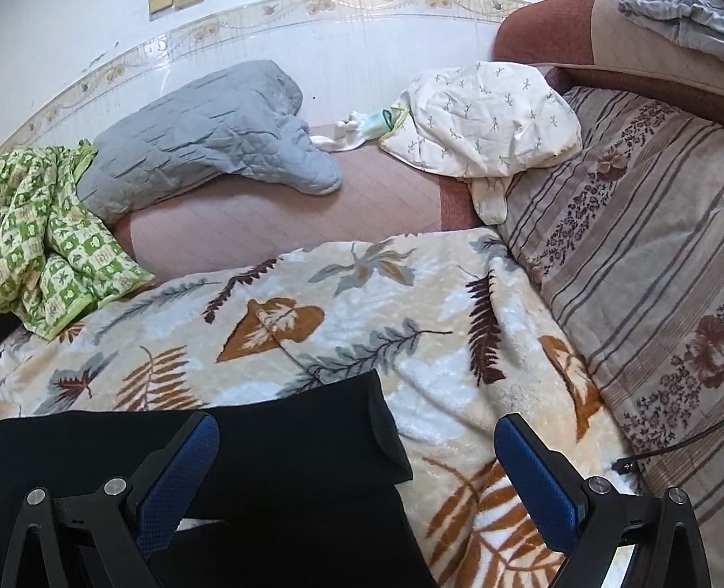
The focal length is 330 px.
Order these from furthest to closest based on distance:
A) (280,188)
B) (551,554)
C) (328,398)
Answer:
1. (280,188)
2. (328,398)
3. (551,554)

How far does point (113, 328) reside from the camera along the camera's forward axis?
0.46m

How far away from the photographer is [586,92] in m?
0.41

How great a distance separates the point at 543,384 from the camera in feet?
0.72

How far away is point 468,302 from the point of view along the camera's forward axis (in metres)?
0.42

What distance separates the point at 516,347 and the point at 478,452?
103 mm

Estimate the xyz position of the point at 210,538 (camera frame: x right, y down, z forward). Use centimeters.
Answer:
(-11.6, 18.6, 18.3)

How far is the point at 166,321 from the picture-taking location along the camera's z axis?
460 mm

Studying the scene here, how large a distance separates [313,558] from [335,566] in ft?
0.06

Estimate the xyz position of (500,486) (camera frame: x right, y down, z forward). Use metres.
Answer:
(0.099, 0.133, 0.190)

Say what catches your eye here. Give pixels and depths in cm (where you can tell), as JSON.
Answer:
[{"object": "striped floral cushion", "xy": [670, 272]}, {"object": "blanket", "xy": [293, 326], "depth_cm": 42.4}, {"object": "cream garment", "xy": [487, 115], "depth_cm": 49.9}, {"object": "cable", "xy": [670, 450]}]

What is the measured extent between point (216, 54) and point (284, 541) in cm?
100.0

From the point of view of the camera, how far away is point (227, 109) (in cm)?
49.9

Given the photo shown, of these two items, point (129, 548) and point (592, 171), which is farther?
point (592, 171)

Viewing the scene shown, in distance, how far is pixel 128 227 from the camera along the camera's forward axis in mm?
588

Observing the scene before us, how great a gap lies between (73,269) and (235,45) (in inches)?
26.65

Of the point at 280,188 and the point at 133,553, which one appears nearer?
the point at 133,553

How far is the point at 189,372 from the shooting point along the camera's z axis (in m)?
0.36
